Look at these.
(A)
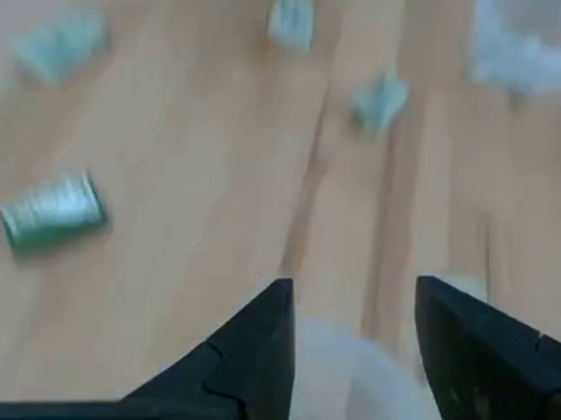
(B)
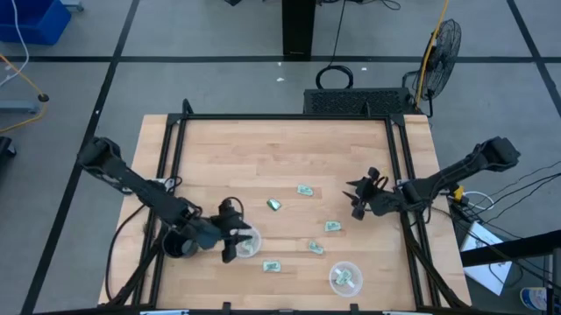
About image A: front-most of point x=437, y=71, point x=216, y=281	point x=216, y=281
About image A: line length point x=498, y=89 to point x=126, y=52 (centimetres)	28
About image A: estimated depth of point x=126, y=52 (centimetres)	32
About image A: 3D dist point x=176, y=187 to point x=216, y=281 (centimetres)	6
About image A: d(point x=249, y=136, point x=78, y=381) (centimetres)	17
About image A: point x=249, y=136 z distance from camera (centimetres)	30
